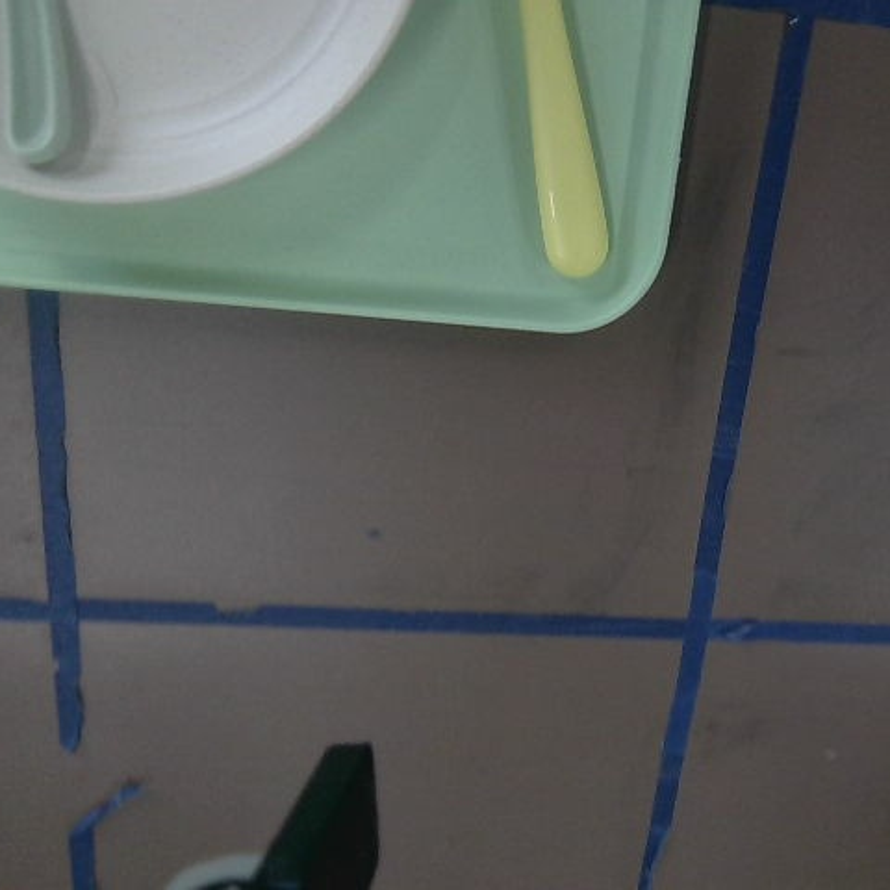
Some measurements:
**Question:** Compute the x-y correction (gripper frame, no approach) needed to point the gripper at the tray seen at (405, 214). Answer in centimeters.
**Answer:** 6.8 centimeters to the left; 12.2 centimeters up.

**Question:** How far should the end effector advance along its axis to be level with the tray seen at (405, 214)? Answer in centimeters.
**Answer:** Roughly 14.1 centimeters.

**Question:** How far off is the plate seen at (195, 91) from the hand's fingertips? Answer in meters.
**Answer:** Roughly 0.235 meters.

